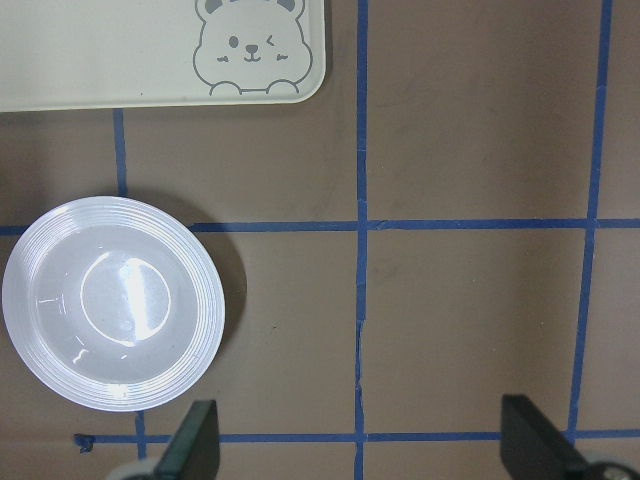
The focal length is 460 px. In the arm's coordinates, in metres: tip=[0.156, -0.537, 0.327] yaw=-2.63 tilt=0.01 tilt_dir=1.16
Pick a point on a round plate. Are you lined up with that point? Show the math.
Round plate: at (114, 300)
Going straight down, the gripper lands at: (337, 264)
Gap right in the picture: about -0.237 m
Gap up in the picture: about -0.036 m
Picture right, in the arm's axes = (cos(yaw), sin(yaw)) = (cos(-2.63), sin(-2.63)) = (-0.872, -0.490)
Picture up, in the arm's axes = (-sin(yaw), cos(yaw)) = (0.490, -0.872)
Move = gap right * picture right + gap up * picture up = -0.237 * (-0.872, -0.490) + (-0.036) * (0.490, -0.872) = (0.189, 0.148) m
Goal = tip + move = (0.156, -0.537) + (0.189, 0.148) = (0.345, -0.389) m
Length of the move = sqrt(0.189^2 + 0.148^2) = 0.240 m
Lined up (within 0.02 m)? 0.240 >= 0.02, so no
